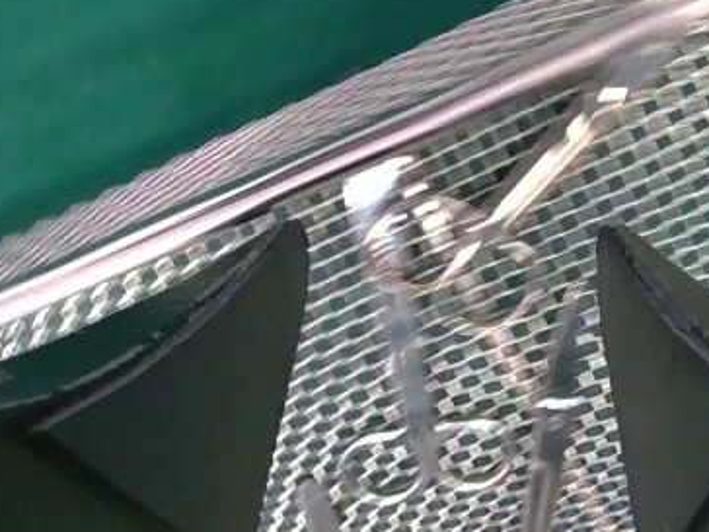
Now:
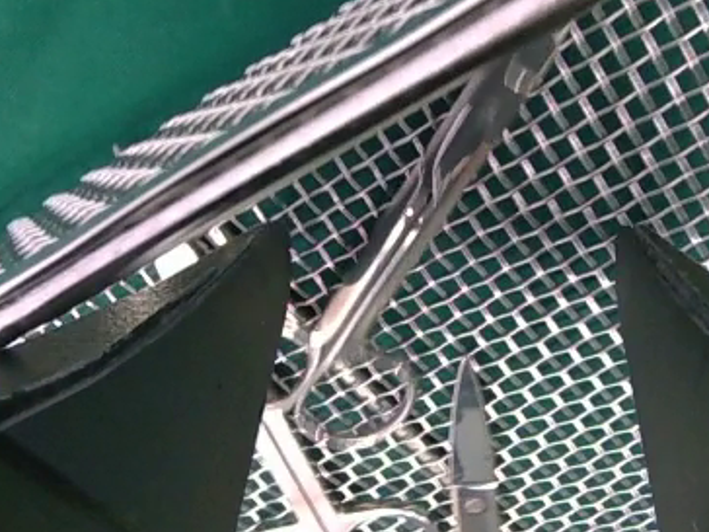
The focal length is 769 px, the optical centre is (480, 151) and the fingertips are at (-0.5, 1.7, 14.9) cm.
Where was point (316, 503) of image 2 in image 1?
[412, 419]
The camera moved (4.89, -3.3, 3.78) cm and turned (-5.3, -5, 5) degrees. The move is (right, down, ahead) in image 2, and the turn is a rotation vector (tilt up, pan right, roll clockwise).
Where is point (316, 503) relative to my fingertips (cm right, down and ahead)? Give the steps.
Match in image 1: (412, 419)
Lens distortion: small
With the camera's turn undone = (412, 419) rotated by (5.3, 5, -5) degrees = (500, 343)
Shift in x = 500 − 316 = 184 px
Pixels from centre = 500 − 480 = 20 px
Depth = (focal length × move right − pixels from centre × move ahead) ÷ shift = (769 × 4.89 − 20 × 3.78) ÷ 184 = (3760.41 − 75.6) ÷ 184 = 3684.81 ÷ 184 = 20.0 cm
Right of the camera = (x − centre x) × depth ÷ focal length = (316 − 480) × 20.0 ÷ 769 = -4.3 cm
Down from the camera = (y − centre y) × depth ÷ focal length = (503 − 151) × 20.0 ÷ 769 = 9.2 cm
From the fingertips = (right, down, depth) − fingertips = (-4.3, 9.2, 20.0) − (-0.5, 1.7, 14.9) = (-3.8, 7.5, 5.1) cm
Would the fingertips close on that exact spot? no
